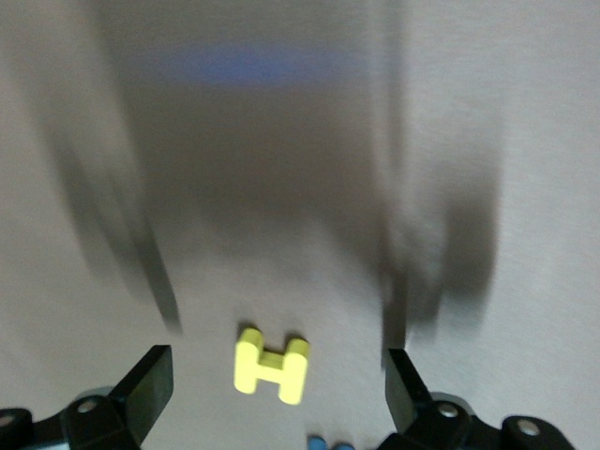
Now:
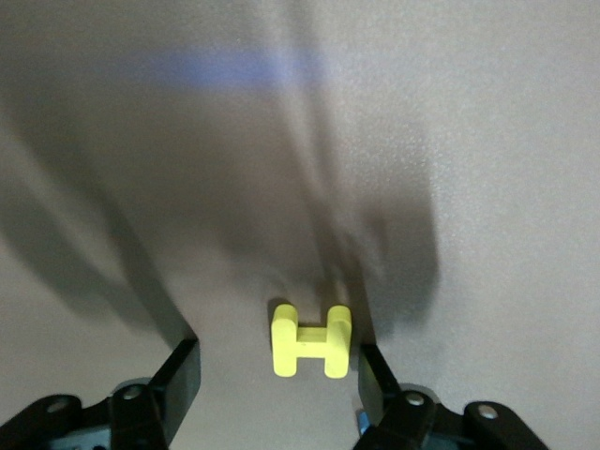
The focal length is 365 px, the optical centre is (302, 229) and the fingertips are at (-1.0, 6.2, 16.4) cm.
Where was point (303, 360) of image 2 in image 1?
[262, 382]
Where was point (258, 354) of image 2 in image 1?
[224, 368]
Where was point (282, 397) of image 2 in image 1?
[241, 410]
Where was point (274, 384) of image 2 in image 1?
[235, 398]
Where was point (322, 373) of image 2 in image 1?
[277, 397]
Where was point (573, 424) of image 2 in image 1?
out of view
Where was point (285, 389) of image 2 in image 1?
[244, 404]
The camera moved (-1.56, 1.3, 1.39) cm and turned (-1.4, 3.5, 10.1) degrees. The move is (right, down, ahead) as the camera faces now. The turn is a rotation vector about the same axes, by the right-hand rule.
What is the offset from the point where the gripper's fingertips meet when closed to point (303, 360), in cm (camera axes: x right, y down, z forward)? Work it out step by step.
Same point in image 1: (262, 382)
Lens distortion: small
Corrected for the turn = (262, 382) rotated by (1.4, -3.5, -10.1) degrees = (267, 379)
Disparity in x = 267 − 303 = -36 px
Pixels from centre = 267 − 302 = -35 px
Depth = (focal length × move right − pixels from centre × move ahead) / disparity = (365 × (-1.56) − (-35) × 1.39) / (-36) = (-569.4 − (-48.65)) / (-36) = -520.75 / (-36) = 14.5 cm
Right of the camera = (x − centre x) × depth / focal length = (303 − 302) × 14.5 / 365 = 0.0 cm
Down from the camera = (y − centre y) × depth / focal length = (360 − 229) × 14.5 / 365 = 5.2 cm
Offset = (right, down, depth) − fingertips = (0.0, 5.2, 14.5) − (-1.0, 6.2, 16.4) = (1.0, -1.0, -1.9) cm
Would the fingertips close on that exact spot? maybe
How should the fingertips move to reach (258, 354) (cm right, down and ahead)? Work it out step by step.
Same point in image 1: (224, 368)
Lens distortion: small
Corrected for the turn = (224, 368) rotated by (1.4, -3.5, -10.1) degrees = (226, 373)
Disparity in x = 226 − 258 = -32 px
Pixels from centre = 226 − 302 = -76 px
Depth = (focal length × move right − pixels from centre × move ahead) / disparity = (365 × (-1.56) − (-76) × 1.39) / (-32) = (-569.4 − (-105.64)) / (-32) = -463.76 / (-32) = 14.5 cm
Right of the camera = (x − centre x) × depth / focal length = (258 − 302) × 14.5 / 365 = -1.7 cm
Down from the camera = (y − centre y) × depth / focal length = (354 − 229) × 14.5 / 365 = 5.0 cm
Offset = (right, down, depth) − fingertips = (-1.7, 5.0, 14.5) − (-1.0, 6.2, 16.4) = (-0.7, -1.2, -1.9) cm
Would the fingertips close on that exact spot? maybe
